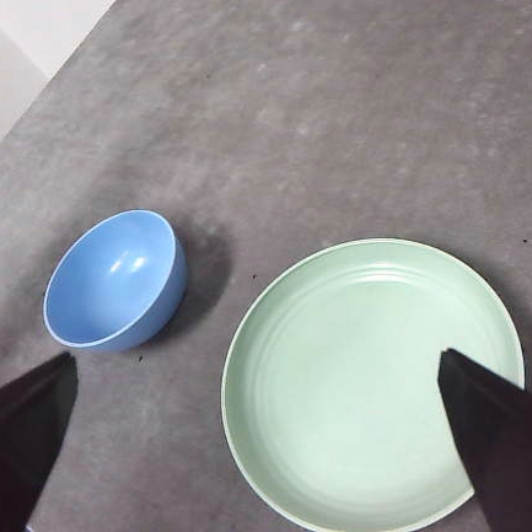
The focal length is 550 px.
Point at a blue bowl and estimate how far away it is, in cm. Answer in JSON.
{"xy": [116, 280], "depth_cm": 53.5}
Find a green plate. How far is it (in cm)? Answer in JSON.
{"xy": [370, 385], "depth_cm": 37.1}
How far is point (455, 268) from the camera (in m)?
0.371
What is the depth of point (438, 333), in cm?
37.2
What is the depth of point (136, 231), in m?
0.526
